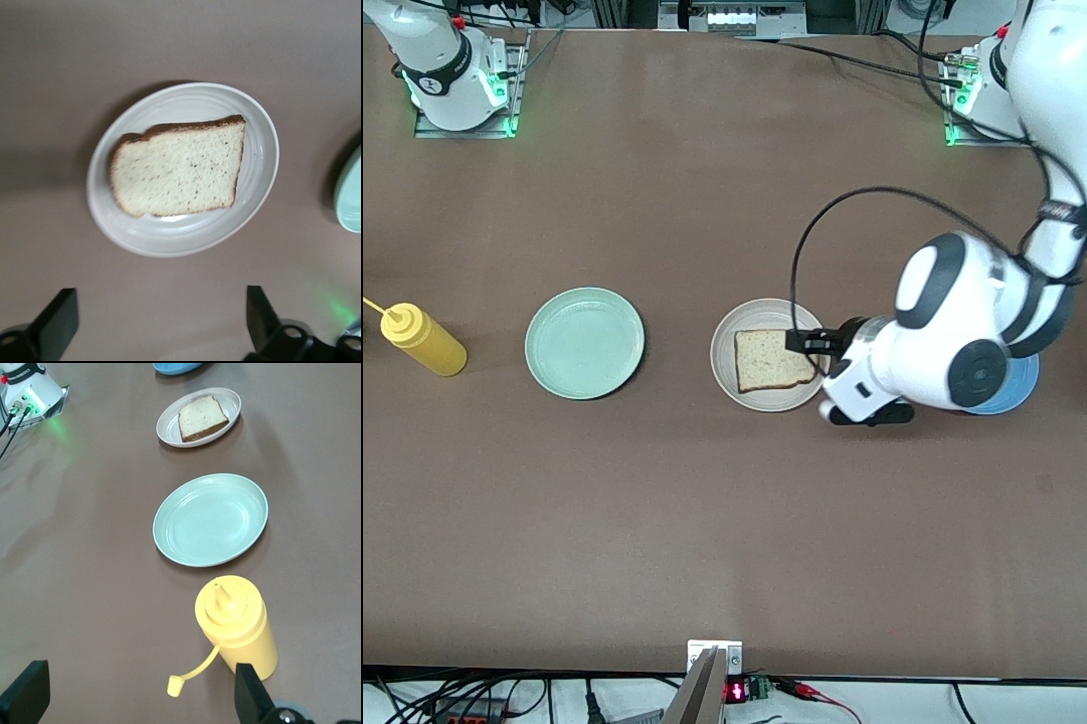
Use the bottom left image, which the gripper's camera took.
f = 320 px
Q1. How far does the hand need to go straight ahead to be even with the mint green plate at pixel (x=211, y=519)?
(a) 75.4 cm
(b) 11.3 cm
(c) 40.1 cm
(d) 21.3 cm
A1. c

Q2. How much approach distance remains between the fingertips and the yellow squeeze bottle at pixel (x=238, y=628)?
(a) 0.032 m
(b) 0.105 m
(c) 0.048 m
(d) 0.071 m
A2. b

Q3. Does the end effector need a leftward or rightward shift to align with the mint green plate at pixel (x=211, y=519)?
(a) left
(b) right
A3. b

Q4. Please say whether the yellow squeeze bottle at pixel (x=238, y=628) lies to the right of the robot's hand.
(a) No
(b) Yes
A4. b

